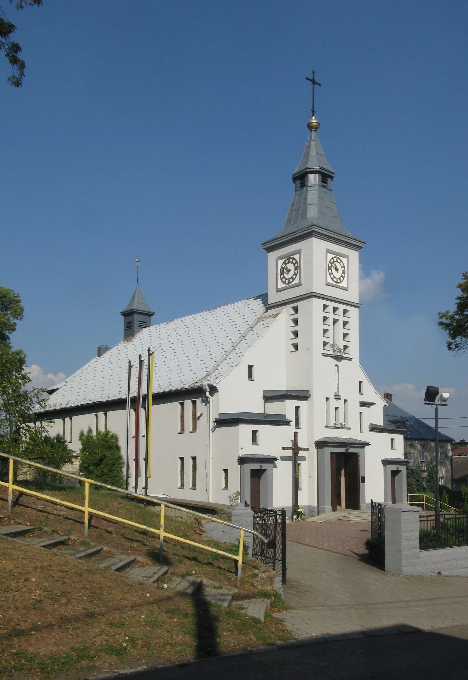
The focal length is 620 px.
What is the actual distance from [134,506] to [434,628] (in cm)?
815

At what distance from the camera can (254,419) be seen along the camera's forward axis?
89.2ft

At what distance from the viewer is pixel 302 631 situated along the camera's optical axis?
9578mm

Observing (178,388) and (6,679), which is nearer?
(6,679)

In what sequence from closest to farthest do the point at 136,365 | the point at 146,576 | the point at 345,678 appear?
the point at 345,678 → the point at 146,576 → the point at 136,365

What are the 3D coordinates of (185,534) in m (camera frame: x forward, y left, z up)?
(13.76, 1.08, -4.28)

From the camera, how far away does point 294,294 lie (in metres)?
31.6

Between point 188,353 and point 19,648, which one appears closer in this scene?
point 19,648

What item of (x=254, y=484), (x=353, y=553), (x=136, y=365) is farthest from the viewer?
(x=136, y=365)

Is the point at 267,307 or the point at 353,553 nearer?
the point at 353,553

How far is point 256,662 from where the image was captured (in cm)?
781

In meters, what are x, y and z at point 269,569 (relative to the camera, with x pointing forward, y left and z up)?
(11.85, -0.68, -4.36)

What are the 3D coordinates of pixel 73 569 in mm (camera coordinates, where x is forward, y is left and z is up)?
(9242, 2373, -3401)

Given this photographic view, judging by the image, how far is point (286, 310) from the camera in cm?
3188

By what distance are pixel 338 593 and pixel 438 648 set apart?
13.3 feet

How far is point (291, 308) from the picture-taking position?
3186 cm

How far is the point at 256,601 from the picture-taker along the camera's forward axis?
10445mm

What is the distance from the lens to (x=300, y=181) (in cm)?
3469

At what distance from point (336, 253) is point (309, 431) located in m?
9.34

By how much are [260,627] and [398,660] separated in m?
1.96

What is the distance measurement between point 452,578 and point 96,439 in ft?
75.8

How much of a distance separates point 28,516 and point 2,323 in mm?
27951

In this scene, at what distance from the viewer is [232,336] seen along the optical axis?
109 feet
